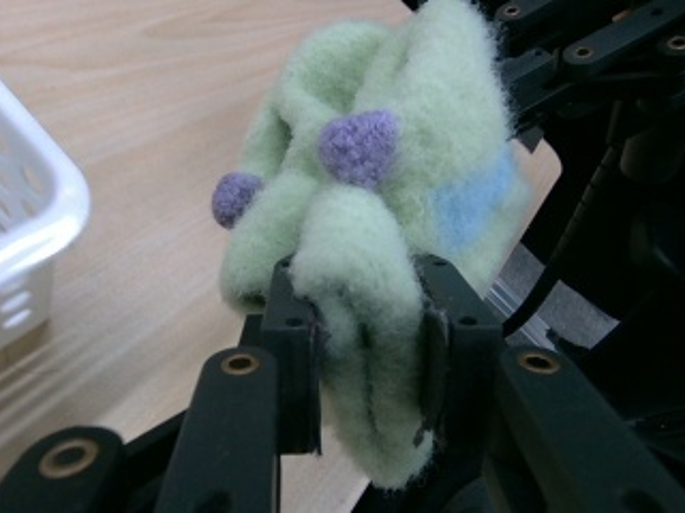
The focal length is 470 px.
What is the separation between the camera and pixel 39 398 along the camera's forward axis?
0.516 feet

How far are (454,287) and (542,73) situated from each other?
0.09 m

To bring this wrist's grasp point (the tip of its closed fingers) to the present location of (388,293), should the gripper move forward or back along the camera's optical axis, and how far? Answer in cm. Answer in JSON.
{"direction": "back", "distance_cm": 3.3}

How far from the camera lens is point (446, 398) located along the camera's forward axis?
0.240ft

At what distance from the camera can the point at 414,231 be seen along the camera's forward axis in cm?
9.6

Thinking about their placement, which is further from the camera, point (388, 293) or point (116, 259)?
point (116, 259)

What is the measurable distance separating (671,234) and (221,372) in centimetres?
34.4

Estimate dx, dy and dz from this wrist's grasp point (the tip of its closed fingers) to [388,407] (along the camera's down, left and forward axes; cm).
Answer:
(2.1, -0.4, -2.6)

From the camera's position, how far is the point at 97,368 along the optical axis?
171 millimetres

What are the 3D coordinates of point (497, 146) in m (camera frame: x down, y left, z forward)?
(-0.027, -0.038, 0.116)

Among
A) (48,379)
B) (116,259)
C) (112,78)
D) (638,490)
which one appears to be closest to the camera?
(638,490)

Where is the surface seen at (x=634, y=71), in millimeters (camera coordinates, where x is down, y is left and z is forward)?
(-56, -89, 144)

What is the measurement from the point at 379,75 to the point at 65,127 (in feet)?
0.58

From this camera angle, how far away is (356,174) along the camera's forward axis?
0.292ft

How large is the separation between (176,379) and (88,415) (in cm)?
3.3

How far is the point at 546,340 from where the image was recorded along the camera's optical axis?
4.019ft

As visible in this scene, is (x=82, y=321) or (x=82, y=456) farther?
(x=82, y=321)

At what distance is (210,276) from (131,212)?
0.153 ft

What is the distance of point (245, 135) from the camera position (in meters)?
0.27

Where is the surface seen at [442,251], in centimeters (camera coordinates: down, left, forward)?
(-0.1, -2.1, 10.0)

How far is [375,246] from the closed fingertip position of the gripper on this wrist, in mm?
34

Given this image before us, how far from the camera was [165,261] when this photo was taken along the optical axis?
20.5 cm

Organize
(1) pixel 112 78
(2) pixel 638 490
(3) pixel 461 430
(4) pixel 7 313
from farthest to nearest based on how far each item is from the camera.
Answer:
1. (1) pixel 112 78
2. (4) pixel 7 313
3. (3) pixel 461 430
4. (2) pixel 638 490

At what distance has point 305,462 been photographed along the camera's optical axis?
192mm

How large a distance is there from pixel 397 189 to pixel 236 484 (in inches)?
2.48

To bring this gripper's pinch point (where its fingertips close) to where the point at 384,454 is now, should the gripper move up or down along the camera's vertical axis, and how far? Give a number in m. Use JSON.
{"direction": "down", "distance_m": 0.032}

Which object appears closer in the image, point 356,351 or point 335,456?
point 356,351
